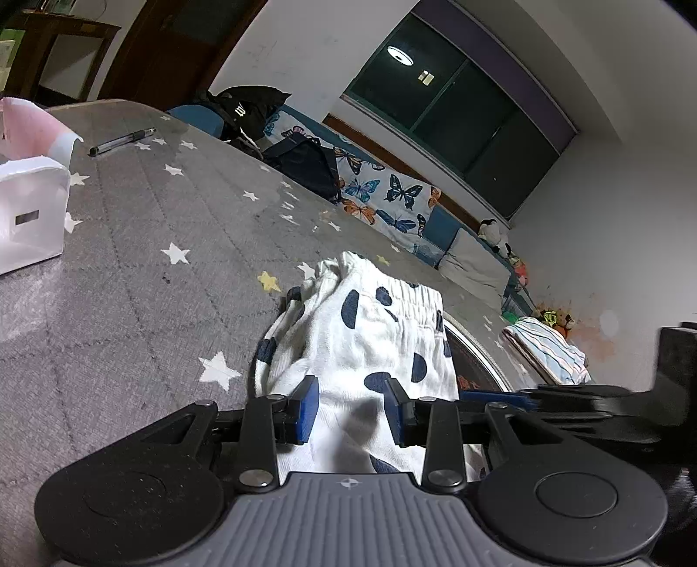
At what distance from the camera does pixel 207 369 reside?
153mm

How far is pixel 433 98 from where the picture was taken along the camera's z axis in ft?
7.640

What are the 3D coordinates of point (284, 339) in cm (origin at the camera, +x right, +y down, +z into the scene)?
(-3.8, 1.8, 17.5)

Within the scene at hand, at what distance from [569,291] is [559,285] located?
12.4 cm

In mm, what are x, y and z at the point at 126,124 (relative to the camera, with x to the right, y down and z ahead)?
(-307, -247, 308)

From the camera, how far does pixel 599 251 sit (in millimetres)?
1930

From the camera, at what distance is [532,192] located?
9.297ft

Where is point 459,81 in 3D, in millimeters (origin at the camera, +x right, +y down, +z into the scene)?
(932, -1960, 2232)

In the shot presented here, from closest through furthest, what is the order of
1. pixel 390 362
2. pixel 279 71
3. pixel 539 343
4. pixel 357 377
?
pixel 357 377, pixel 390 362, pixel 539 343, pixel 279 71

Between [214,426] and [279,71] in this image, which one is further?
[279,71]

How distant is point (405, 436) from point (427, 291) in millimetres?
159

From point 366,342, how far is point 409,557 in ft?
0.483

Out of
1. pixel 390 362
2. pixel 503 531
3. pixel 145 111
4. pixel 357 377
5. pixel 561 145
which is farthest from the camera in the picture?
pixel 561 145

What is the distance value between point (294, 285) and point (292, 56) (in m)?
2.005

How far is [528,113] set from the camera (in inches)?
93.30

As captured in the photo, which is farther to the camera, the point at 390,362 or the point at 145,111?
the point at 145,111

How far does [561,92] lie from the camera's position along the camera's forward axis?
2.044m

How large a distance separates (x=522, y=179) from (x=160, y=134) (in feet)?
10.856

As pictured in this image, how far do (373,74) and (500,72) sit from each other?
1.195 m

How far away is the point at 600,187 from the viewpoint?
2038 millimetres

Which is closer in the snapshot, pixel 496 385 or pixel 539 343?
pixel 496 385

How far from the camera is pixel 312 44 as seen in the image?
4.929 ft

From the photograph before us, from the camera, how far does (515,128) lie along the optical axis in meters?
2.482
